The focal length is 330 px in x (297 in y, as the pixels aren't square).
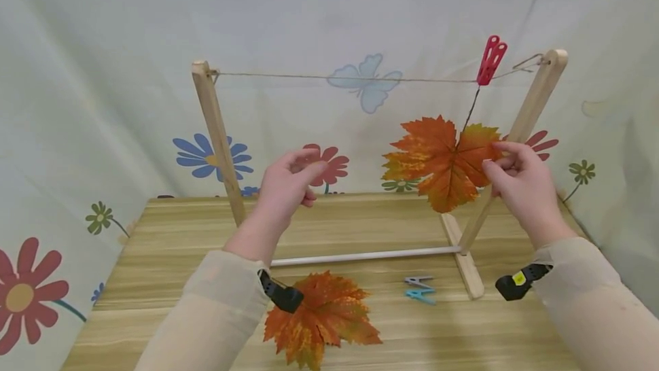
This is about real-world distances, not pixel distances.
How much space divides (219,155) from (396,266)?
1.382 feet

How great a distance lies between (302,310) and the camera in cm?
58.9

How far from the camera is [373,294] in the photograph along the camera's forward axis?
62.0 centimetres

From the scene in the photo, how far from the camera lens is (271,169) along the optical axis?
0.437 m

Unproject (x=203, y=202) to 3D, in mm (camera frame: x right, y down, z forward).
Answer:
(-306, 46, 826)

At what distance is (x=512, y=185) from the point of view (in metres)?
0.393

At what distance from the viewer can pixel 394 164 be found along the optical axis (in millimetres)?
495

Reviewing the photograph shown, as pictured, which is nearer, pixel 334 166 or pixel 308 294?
pixel 308 294

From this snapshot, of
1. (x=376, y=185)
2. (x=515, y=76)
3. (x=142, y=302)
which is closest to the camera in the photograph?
(x=515, y=76)

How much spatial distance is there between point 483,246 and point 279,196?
1.609ft

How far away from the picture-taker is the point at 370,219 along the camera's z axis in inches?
29.95

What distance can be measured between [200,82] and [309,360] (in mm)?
482

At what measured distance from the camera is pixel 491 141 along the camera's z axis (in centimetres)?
43.7

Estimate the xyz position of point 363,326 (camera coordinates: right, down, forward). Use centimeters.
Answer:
(6.0, 27.2, 57.0)

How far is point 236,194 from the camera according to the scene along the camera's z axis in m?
0.487

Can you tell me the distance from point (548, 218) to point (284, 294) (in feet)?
1.068

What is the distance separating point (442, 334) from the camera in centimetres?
56.4

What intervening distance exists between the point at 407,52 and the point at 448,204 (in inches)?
10.79

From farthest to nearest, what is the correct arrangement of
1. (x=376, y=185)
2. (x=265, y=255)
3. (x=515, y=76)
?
(x=376, y=185), (x=515, y=76), (x=265, y=255)

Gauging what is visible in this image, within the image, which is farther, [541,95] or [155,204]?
[155,204]

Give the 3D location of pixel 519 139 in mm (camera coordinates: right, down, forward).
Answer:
(252, -68, 430)

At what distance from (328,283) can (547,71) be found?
499mm
